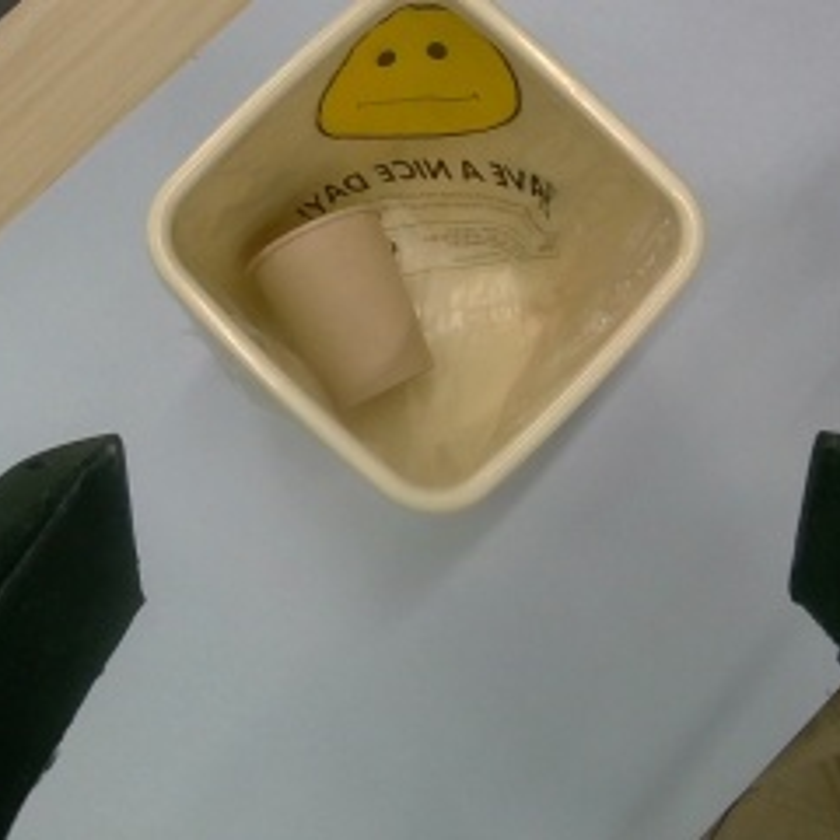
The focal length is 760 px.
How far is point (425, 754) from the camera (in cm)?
40.2
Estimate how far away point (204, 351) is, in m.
0.408
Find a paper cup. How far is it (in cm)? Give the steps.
Location: (344, 306)
Endpoints: (308, 224), (376, 393)
Span in pixels = sqrt((376 - 308)^2 + (393 - 224)^2) = 182 px
Physical span: about 8.1 cm
Distance = focal length * physical span / span in pixels = 760 * 8.1 / 182 = 33.8 cm
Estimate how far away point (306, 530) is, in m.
0.405
